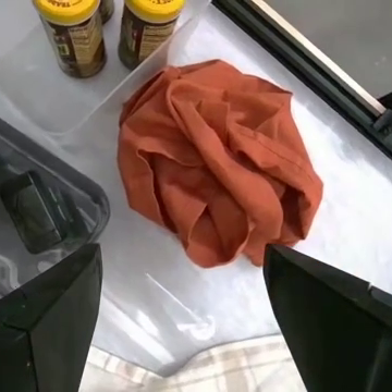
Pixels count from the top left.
What lateral correction lines the TCP up with the crumpled orange cloth at (218, 158)? Roughly is fine. Answer: right by 0.04 m
camera to the crumpled orange cloth at (218, 158) distance pls
Roughly is fine. Answer: 0.28 m
